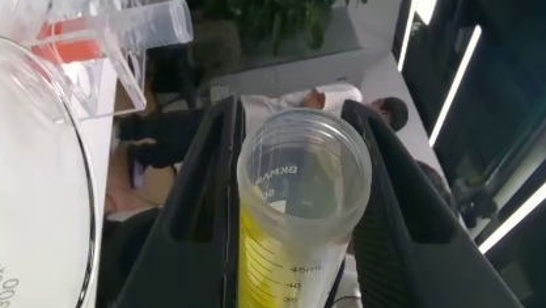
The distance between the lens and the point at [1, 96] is 262 millimetres.
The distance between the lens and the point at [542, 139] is 3473 millimetres.
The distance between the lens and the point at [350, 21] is 3464 millimetres.
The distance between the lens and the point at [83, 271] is 332 millimetres.
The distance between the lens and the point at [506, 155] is 3938 millimetres.
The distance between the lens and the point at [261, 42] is 3153 millimetres.
